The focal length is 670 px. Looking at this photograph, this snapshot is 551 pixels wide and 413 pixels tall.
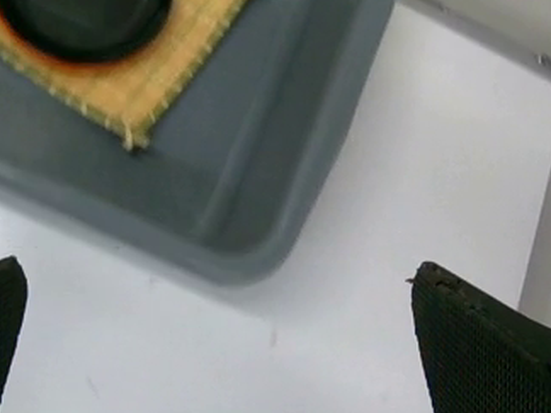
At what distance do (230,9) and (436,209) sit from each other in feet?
0.910

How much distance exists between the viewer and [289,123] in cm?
52.5

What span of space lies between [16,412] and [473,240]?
45.0 centimetres

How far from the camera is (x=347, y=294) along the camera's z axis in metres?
0.624

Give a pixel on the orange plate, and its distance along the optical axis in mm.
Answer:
[2, 7], 529 mm

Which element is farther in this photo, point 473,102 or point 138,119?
point 473,102

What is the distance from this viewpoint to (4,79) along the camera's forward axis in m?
0.544

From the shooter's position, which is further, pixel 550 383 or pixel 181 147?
pixel 181 147

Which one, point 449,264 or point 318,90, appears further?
point 449,264

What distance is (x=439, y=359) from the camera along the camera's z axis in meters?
0.130

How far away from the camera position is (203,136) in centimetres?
59.2

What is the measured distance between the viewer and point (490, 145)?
2.282ft

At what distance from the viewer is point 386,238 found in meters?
0.644

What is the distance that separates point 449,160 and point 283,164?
0.807 feet

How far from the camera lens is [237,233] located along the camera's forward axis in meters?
0.522

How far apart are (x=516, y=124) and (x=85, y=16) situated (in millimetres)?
447

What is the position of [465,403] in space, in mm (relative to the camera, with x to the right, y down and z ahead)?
(32, 33, 115)

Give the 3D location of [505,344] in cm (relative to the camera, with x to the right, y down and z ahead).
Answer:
(3.3, 2.0, 9.8)
